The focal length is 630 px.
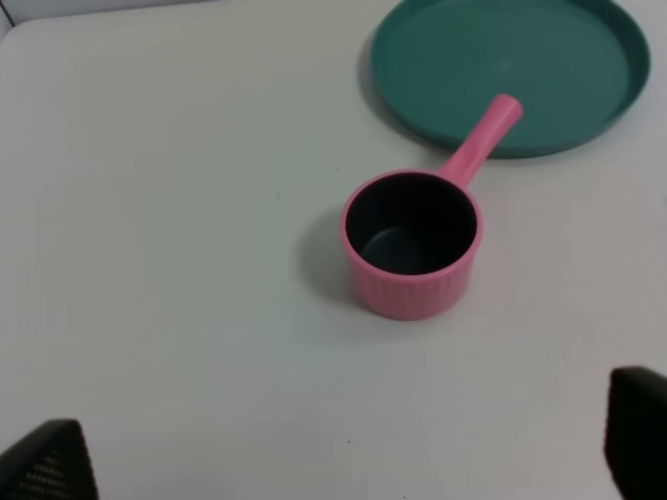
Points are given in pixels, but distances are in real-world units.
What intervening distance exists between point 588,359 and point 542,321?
36 mm

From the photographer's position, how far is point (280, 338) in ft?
1.38

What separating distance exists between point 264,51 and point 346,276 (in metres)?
0.29

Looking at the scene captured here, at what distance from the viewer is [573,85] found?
1.772 ft

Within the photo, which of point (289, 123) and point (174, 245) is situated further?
point (289, 123)

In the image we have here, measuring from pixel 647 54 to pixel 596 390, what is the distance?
12.08 inches

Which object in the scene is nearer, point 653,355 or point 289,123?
point 653,355

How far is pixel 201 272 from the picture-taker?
46.1cm

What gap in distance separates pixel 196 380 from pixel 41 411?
0.318ft

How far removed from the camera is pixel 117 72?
0.63 m

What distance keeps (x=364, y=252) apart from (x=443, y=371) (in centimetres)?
9.7

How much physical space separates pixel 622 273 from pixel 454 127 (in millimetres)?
175

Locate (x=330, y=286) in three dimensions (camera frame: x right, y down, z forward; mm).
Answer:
(-1, 29, 443)

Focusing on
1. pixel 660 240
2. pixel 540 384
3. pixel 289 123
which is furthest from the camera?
pixel 289 123

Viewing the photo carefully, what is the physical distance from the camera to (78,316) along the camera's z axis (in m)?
0.45

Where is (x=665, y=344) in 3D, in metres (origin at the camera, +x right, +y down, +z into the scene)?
(0.205, 0.060, 0.394)

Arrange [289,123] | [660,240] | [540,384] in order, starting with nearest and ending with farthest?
[540,384]
[660,240]
[289,123]

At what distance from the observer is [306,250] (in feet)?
1.53

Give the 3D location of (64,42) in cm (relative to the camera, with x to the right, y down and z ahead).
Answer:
(-28.0, -21.3, 66.9)

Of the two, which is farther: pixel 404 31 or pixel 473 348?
pixel 404 31

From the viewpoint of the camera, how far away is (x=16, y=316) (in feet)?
1.48

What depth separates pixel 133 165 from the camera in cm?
54.1

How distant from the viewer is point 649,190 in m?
0.48
